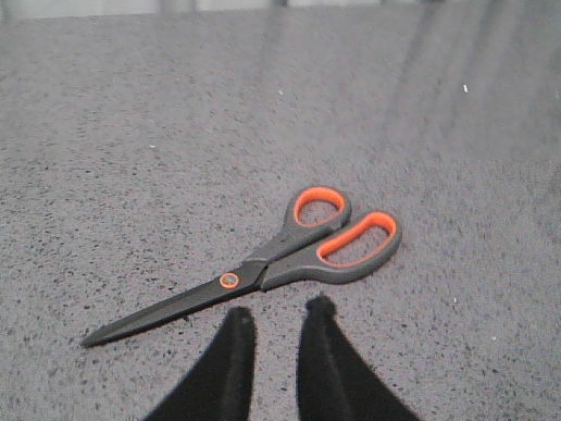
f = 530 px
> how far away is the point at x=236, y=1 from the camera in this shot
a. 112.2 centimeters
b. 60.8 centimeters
b.
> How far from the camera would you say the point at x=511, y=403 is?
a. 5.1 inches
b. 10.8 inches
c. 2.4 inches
b.
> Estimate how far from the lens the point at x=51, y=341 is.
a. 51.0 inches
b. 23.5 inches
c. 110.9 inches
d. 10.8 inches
d.
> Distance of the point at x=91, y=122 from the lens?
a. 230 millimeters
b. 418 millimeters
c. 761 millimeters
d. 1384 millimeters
b.
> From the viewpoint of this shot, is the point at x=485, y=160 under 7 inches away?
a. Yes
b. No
b.
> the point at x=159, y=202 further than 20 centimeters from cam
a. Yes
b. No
a.
